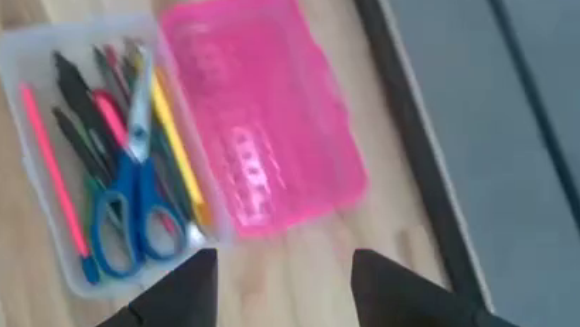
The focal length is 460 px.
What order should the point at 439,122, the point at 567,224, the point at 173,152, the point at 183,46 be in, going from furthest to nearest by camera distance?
the point at 567,224, the point at 439,122, the point at 183,46, the point at 173,152

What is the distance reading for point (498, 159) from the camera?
1.726 m

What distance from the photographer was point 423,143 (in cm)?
50.1

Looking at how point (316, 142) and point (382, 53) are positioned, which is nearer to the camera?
point (316, 142)

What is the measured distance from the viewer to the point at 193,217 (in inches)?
15.06

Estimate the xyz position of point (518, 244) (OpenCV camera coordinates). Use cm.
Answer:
(78.6, 28.2, 166.1)

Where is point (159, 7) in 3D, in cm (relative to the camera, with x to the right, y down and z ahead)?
(-12.4, -14.7, 43.4)

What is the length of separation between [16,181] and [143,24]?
178 millimetres

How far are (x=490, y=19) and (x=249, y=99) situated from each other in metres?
1.742

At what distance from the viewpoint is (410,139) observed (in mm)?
501

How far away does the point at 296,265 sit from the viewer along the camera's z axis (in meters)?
0.421

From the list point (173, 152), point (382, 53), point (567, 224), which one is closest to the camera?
point (173, 152)

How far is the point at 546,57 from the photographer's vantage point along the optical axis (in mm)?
1979

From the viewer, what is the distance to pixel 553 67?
1979 mm

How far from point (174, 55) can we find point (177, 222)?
156mm

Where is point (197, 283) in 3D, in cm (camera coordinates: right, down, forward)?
(-1.7, 2.2, 8.3)

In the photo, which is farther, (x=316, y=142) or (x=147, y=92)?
(x=316, y=142)

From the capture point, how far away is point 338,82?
49.4cm

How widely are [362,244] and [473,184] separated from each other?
51.81 inches

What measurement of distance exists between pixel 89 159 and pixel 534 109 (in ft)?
6.149

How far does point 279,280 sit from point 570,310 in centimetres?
165.6

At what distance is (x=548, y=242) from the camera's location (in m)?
1.717

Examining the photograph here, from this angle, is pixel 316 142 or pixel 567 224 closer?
pixel 316 142
